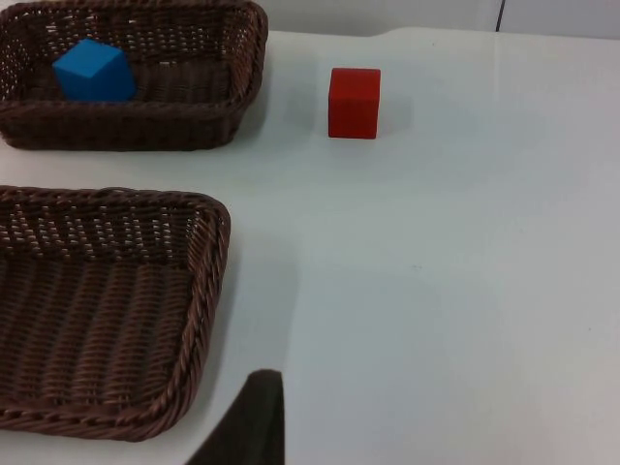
<question>Suppose two copies of the blue cube located at [93, 72] slid sideways at the same speed in opposite directions. Which way, left or right, is the one that exits the photo first going?</question>
<answer>Left.</answer>
<question>Which way, rightward or leftward in the camera's view, must the red cube located at [356, 87] be slid to knock into the blue cube located at [93, 72]?</question>
<answer>Leftward.</answer>
